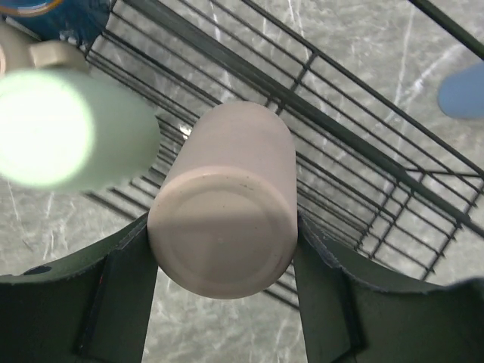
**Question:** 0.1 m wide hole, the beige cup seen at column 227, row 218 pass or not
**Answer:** yes

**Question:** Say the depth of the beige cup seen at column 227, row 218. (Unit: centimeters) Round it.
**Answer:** 11 cm

